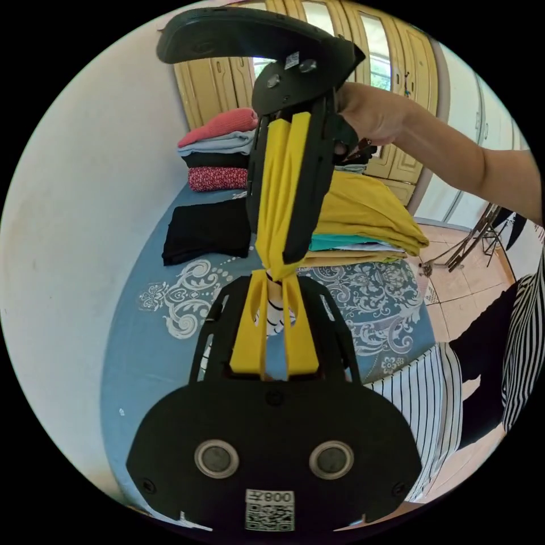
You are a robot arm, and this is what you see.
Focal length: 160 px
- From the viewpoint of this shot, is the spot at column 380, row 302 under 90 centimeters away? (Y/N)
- Y
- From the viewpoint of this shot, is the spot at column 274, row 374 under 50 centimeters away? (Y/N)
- Y
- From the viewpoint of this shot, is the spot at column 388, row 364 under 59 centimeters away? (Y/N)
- Y
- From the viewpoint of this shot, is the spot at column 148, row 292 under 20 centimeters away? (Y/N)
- N
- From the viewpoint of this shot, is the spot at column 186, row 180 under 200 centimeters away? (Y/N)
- Y
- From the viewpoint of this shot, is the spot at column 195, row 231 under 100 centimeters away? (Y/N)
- Y
